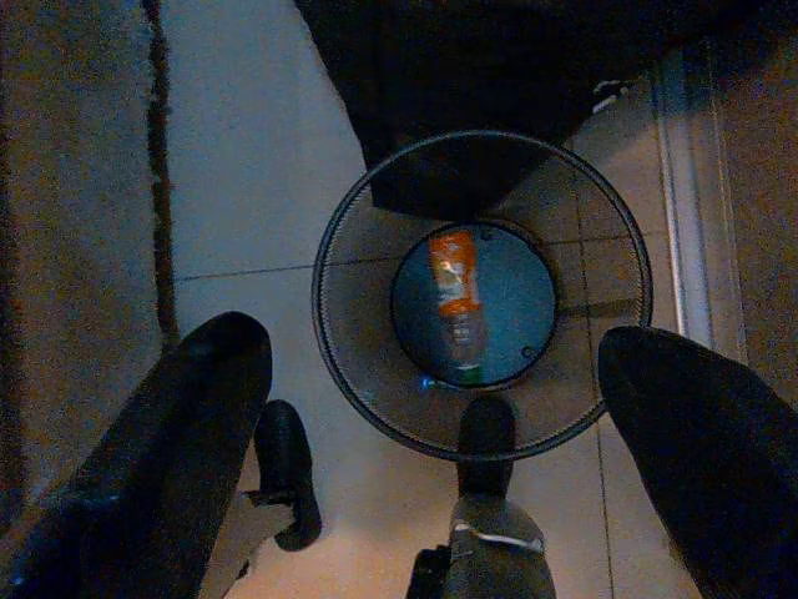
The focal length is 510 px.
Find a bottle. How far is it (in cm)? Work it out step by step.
Location: (453, 250)
Endpoints: (450, 233), (469, 384)
Size in the image = sqrt((469 - 450)^2 + (384 - 233)^2) = 152 px
Actual size ≈ 17.9 cm
Depth = focal length * actual size / size in the image = 510 * 17.9 / 152 = 60.1 cm
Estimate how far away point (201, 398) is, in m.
0.07
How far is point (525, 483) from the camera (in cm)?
61.9
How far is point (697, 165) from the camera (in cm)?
56.7
